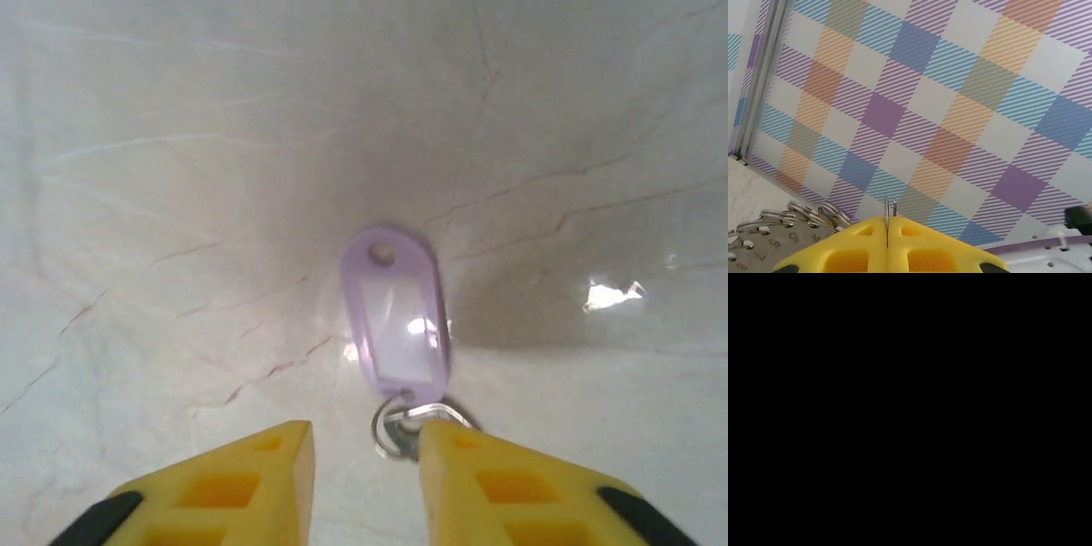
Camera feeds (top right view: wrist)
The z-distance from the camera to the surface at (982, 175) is 692 mm.
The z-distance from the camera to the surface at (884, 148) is 729 mm.
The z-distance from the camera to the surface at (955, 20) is 595 mm.
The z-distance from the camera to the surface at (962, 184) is 711 mm.
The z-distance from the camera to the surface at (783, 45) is 702 mm.
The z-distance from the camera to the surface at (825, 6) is 646 mm.
